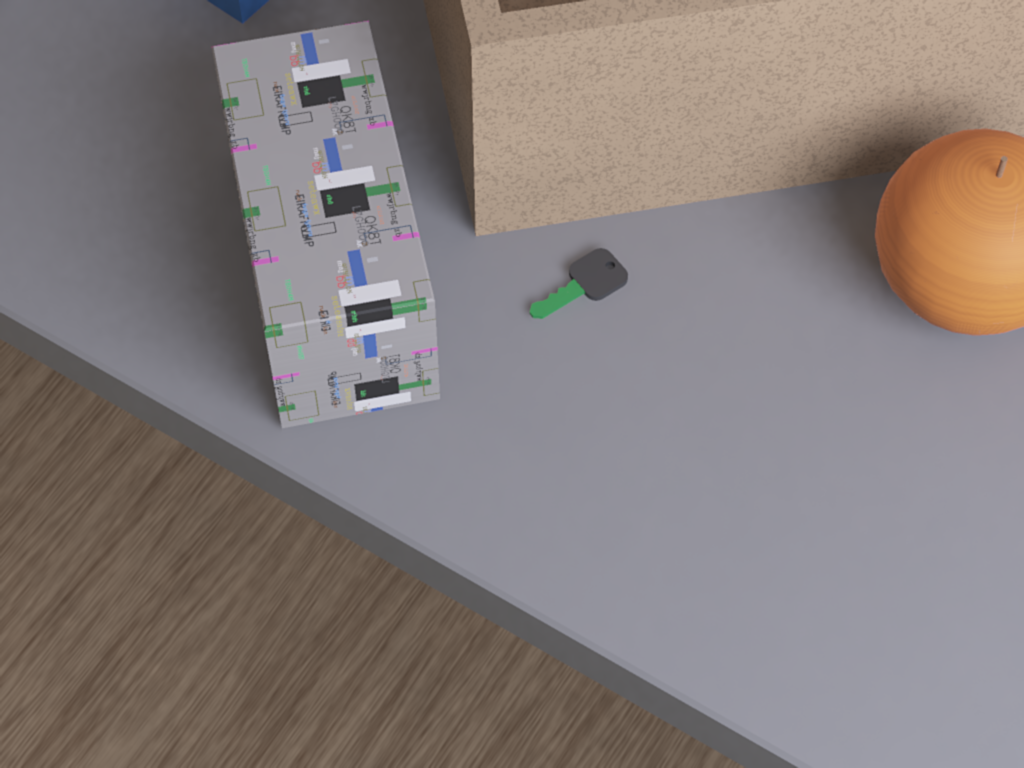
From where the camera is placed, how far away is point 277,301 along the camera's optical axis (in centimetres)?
78.1

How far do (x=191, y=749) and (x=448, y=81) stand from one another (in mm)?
699

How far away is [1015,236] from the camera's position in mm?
800

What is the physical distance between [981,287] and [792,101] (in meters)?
0.107

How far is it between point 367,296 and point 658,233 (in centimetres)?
15.5

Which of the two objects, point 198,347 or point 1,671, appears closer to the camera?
point 198,347

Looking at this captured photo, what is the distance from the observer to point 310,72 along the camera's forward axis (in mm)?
836

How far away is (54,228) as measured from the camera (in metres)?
0.885

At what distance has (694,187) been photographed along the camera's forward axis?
883 mm

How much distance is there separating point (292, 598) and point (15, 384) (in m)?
0.279

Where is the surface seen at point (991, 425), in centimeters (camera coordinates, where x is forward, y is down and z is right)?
(83.7, 1.6, 18.7)

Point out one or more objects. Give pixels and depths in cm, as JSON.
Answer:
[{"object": "key", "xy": [585, 282], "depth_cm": 86.8}]

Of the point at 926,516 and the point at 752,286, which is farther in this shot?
the point at 752,286

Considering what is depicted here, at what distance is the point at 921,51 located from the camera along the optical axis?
834 mm

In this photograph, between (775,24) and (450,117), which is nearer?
(775,24)

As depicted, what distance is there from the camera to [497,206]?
86.8cm

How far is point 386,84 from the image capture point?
0.924 m

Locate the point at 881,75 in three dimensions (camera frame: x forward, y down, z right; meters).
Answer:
(0.842, -0.121, 0.145)
